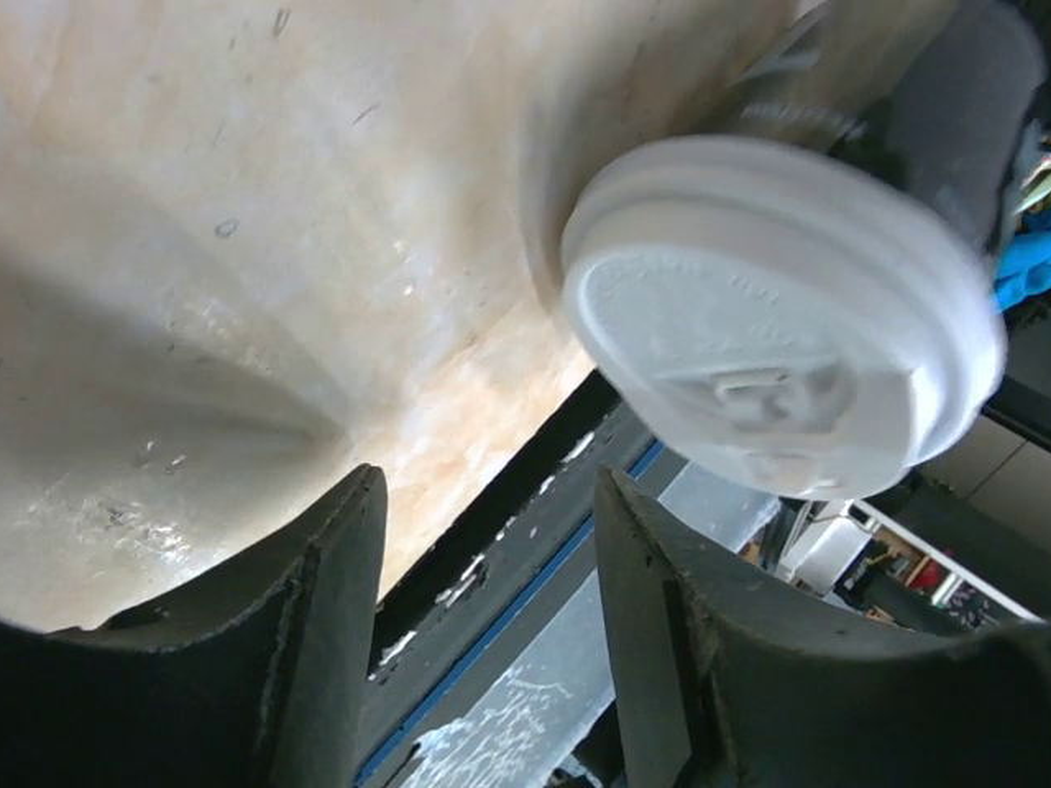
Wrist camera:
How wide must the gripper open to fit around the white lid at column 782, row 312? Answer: 8.3 centimetres.
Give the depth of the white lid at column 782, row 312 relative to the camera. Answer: 12.0 centimetres.
